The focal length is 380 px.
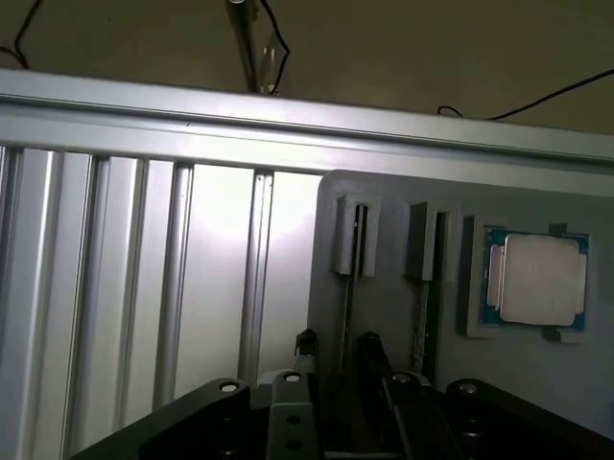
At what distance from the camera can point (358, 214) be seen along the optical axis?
0.533 feet

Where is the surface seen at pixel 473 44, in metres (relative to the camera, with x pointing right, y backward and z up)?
(0.481, -1.077, 0.547)

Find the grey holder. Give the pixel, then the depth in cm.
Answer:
(384, 316), 18.3 cm

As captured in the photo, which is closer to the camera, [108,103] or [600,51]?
[108,103]

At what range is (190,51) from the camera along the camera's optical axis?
3.333ft

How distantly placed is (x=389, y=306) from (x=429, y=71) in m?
1.056

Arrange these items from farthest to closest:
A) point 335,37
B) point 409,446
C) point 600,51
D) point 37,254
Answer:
point 600,51 → point 335,37 → point 37,254 → point 409,446

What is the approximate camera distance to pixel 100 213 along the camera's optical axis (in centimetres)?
18.2

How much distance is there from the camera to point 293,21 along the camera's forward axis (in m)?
1.036

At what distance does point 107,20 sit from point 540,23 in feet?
4.020

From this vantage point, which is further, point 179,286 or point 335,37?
point 335,37

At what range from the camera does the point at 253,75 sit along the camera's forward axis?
534 mm

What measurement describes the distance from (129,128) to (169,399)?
13.3 centimetres

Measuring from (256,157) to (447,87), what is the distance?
1.047 m

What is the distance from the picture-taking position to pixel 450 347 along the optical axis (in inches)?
7.25

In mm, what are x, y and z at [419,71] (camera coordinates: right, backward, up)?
(320, -1060, 461)

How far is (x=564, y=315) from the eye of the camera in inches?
6.94

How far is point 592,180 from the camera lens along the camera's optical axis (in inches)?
7.86
